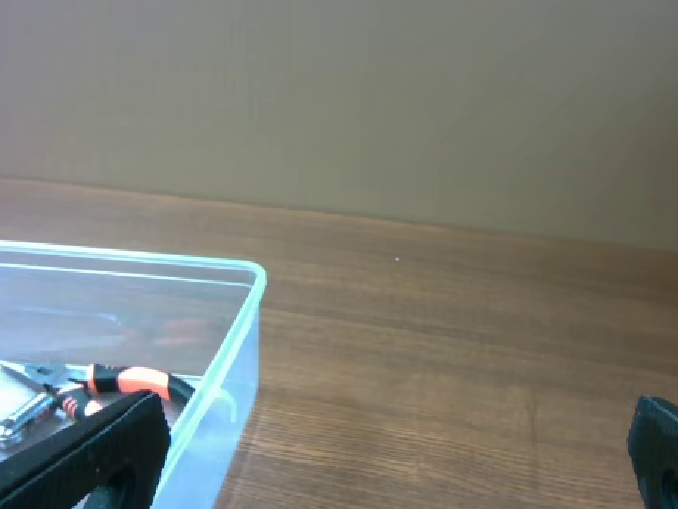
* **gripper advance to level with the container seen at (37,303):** 219 mm
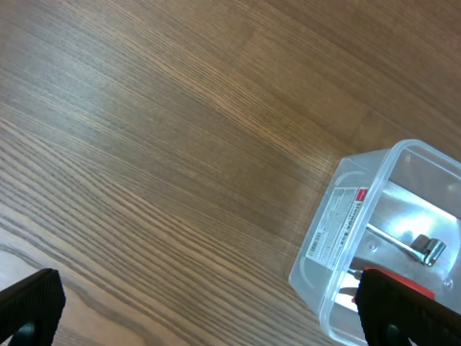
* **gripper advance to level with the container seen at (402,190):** 254 mm
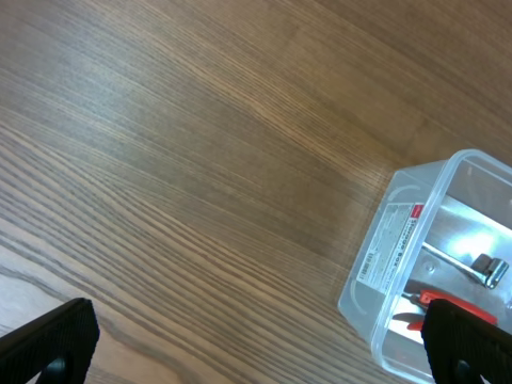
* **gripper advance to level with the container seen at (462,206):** 262 mm
